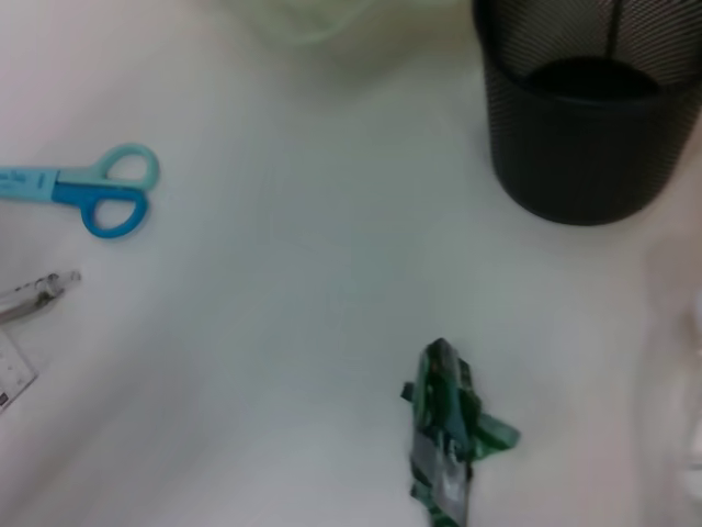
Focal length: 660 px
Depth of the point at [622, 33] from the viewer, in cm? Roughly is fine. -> 28 cm.
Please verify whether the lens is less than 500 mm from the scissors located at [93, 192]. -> Yes.
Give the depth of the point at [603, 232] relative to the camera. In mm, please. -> 290 mm.
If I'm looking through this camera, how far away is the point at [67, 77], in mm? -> 381 mm.
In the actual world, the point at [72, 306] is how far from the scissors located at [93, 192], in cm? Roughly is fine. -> 6 cm.
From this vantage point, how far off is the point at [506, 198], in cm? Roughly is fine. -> 30 cm.
